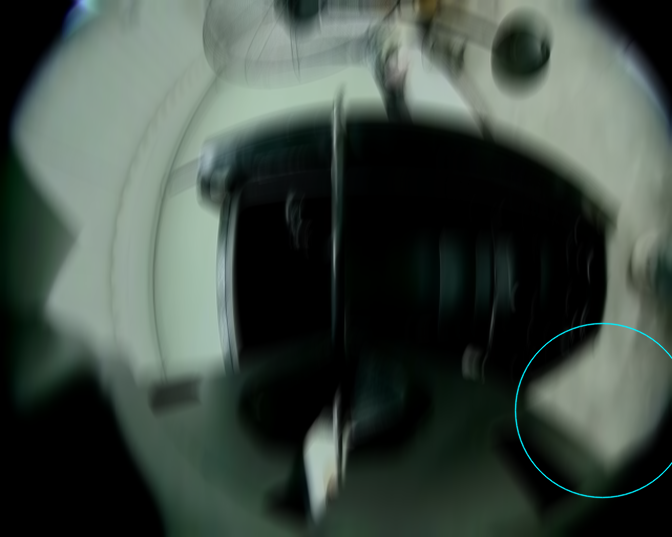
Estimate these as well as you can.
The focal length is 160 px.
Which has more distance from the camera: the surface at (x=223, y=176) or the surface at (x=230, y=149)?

surface at (x=223, y=176)

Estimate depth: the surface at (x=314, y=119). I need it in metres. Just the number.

0.117

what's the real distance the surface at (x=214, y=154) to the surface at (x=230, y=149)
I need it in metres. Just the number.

0.025

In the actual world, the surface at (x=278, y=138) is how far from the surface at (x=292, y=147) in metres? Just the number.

0.017

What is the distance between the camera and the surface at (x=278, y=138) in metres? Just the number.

0.131

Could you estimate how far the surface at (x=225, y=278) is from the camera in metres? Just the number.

0.190

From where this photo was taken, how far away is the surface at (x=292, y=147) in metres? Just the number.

0.137

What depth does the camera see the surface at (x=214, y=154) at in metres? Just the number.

0.135

